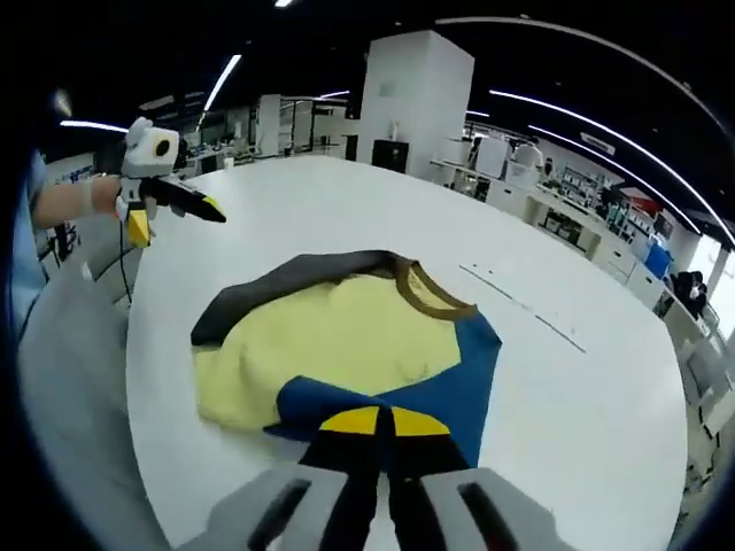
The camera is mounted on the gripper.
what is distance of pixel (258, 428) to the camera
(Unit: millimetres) I'd estimate 162 mm.
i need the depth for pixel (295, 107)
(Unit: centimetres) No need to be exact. 426 cm from the camera.
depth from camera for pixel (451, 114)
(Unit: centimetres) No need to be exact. I'd say 237 cm.
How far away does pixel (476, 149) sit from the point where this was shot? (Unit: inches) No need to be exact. Maybe 83 in.
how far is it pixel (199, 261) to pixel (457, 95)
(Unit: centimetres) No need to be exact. Approximately 344 cm.
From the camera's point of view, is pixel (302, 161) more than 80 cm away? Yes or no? yes
